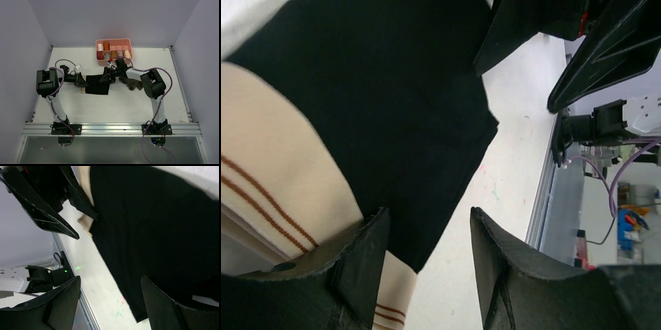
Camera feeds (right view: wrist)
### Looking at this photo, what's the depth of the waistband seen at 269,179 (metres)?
0.090 metres

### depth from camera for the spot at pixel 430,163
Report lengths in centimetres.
19.0 centimetres

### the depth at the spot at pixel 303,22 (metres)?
0.110 metres

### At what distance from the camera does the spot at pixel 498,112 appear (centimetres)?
31.4 centimetres

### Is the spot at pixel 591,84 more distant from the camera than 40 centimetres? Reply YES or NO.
NO

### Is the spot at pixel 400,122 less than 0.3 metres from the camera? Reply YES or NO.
YES

